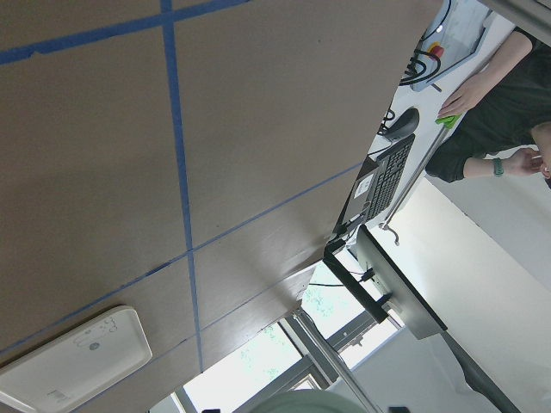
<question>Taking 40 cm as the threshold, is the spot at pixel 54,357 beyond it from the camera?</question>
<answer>yes</answer>
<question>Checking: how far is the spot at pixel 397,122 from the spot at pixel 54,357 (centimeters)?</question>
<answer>90.1 cm</answer>
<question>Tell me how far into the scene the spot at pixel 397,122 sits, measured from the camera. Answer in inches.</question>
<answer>40.7 in</answer>
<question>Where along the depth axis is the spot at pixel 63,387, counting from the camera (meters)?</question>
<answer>0.709 m</answer>
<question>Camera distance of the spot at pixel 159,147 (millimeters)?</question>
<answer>429 mm</answer>
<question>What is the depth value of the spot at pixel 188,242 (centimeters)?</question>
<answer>61.3 cm</answer>
